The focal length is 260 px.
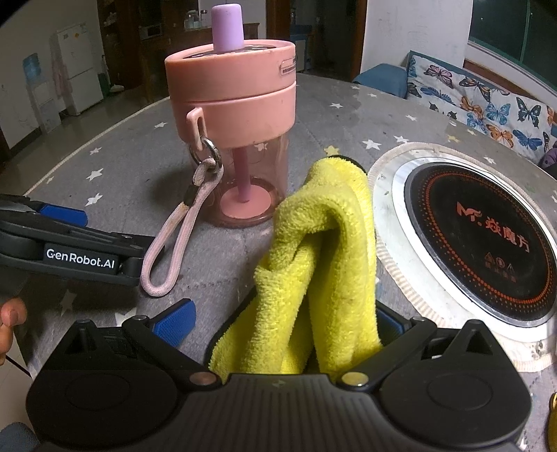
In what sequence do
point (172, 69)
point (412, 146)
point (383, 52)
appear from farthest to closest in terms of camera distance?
point (383, 52), point (412, 146), point (172, 69)

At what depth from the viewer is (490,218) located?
233 millimetres

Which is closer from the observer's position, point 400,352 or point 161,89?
point 400,352

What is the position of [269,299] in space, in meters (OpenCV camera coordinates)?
(-0.004, 0.023, 0.101)

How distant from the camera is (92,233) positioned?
12.6 centimetres

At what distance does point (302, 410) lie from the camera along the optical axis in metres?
0.047

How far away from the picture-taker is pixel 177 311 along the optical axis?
11.6 cm

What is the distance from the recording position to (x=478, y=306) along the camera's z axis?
0.534 ft

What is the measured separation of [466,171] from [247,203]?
32.3 cm

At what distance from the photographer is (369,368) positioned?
0.061 meters

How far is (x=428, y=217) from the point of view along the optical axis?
22.8 centimetres

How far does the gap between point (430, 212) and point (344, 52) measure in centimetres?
405.6

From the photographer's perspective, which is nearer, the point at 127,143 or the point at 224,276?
the point at 224,276

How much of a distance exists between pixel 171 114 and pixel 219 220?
1.005 ft

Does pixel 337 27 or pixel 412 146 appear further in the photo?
pixel 337 27

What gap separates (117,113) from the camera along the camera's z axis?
7.607 feet

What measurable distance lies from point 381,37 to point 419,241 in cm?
209.6

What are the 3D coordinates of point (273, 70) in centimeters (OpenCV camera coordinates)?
(-0.3, -9.8, 12.4)

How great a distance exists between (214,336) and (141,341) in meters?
0.087

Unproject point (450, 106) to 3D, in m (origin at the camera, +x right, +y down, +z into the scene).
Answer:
(1.110, -0.877, 1.232)

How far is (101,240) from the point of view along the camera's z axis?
0.127 metres

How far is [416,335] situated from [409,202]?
0.202m

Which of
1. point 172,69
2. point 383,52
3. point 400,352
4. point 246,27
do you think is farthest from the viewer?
point 246,27
